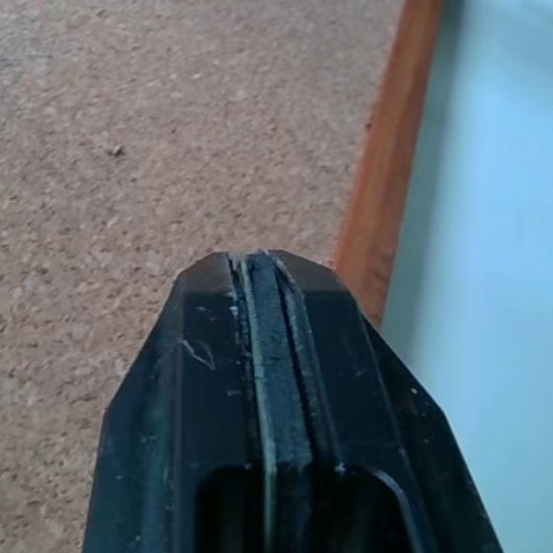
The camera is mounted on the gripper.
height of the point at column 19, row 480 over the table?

0.0 in.

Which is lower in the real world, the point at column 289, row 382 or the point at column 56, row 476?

The point at column 56, row 476.

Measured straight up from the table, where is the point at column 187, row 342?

3.2 in.

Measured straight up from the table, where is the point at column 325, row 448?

3.5 in.

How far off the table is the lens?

5.6 in.

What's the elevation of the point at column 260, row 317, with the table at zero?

3.2 in.

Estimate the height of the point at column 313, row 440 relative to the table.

3.4 in.

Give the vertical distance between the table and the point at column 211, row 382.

3.3 in.

